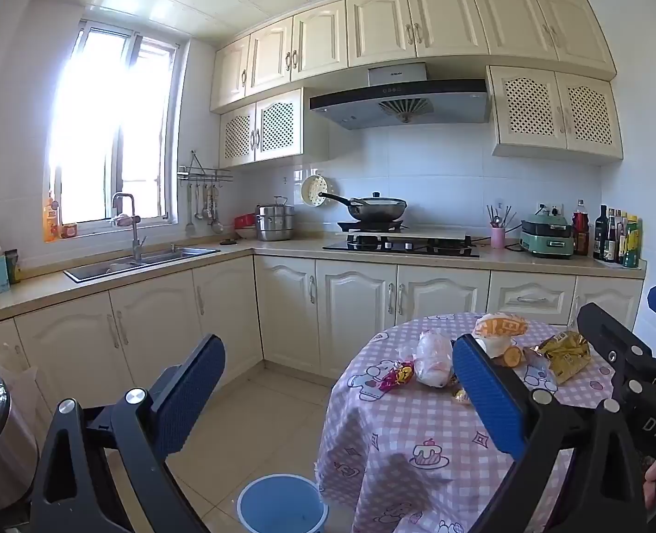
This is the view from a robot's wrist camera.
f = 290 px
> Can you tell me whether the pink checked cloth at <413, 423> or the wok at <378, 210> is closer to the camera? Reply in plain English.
Looking at the pink checked cloth at <413, 423> and the wok at <378, 210>, what sits nearer the lens is the pink checked cloth.
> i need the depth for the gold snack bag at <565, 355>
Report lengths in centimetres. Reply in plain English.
From the lens, the gold snack bag at <565, 355> is about 37.2 cm away.
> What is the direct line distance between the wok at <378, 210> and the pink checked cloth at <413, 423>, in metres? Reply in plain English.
The straight-line distance between the wok at <378, 210> and the pink checked cloth at <413, 423> is 1.221 m.
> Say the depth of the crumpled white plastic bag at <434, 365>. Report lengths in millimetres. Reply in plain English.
The camera sees the crumpled white plastic bag at <434, 365> at a depth of 417 mm.
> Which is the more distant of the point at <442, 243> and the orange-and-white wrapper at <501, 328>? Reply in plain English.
Between the point at <442, 243> and the orange-and-white wrapper at <501, 328>, the greater distance from the camera belongs to the point at <442, 243>.
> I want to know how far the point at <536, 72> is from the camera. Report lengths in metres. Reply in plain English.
The depth of the point at <536, 72> is 0.906 m.
